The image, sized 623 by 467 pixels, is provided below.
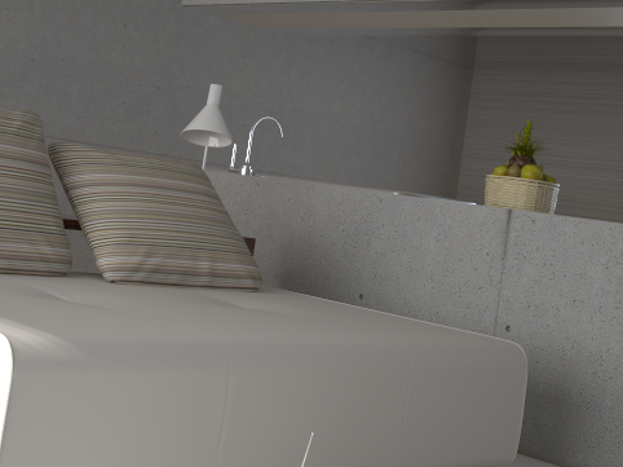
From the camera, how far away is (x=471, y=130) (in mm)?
10241

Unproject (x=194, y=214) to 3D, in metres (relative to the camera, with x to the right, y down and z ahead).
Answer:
(-0.47, -0.08, 4.64)

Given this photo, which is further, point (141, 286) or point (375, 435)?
point (141, 286)

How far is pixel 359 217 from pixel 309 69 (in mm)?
3402

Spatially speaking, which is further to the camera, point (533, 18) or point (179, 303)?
point (533, 18)

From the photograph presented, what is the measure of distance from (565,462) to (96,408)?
8.26ft

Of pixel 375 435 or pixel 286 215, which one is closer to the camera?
pixel 375 435

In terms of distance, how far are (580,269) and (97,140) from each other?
3803 millimetres

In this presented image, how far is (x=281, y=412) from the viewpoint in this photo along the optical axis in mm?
3273

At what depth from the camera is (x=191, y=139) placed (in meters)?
5.39

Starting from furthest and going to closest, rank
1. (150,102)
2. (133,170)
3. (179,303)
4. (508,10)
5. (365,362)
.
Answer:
(150,102) → (508,10) → (133,170) → (179,303) → (365,362)

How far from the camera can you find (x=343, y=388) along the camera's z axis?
3450mm

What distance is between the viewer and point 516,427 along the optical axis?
163 inches

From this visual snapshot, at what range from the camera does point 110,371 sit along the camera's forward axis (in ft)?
9.30

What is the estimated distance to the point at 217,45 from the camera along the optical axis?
810cm

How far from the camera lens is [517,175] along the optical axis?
17.4 ft

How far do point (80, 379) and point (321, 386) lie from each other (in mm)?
846

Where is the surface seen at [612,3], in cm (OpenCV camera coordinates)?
(131, -100, 490)

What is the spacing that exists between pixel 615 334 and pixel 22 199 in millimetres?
2368

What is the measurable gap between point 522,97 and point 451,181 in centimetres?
99

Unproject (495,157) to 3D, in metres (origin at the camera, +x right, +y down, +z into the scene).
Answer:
(1.62, -0.67, 10.04)

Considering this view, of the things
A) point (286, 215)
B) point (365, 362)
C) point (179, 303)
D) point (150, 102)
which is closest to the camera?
point (365, 362)

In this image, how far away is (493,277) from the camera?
5.04 m
